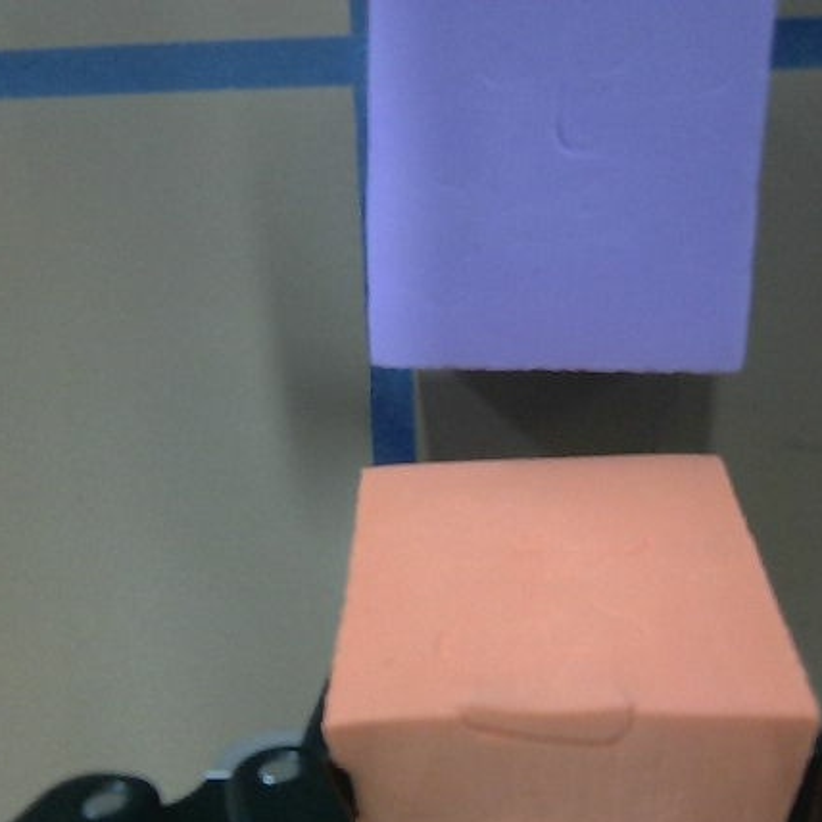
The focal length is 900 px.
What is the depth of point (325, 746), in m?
0.112
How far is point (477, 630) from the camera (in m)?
0.123
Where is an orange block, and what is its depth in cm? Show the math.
Location: (571, 709)
Edges: (331, 688), (807, 688)
Size in pixels = 807 - 331 = 476 px
Actual size ~ 6.0 cm
Distance = focal length * actual size / size in pixels = 900 * 6.0 / 476 = 11.3 cm
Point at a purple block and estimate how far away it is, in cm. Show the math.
Location: (567, 145)
Edges: (369, 182), (755, 186)
Size in pixels = sqrt((755 - 369)**2 + (186 - 182)**2) = 386 px
Actual size ~ 5.8 cm
Distance = focal length * actual size / size in pixels = 900 * 5.8 / 386 = 13.5 cm
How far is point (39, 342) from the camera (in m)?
0.205
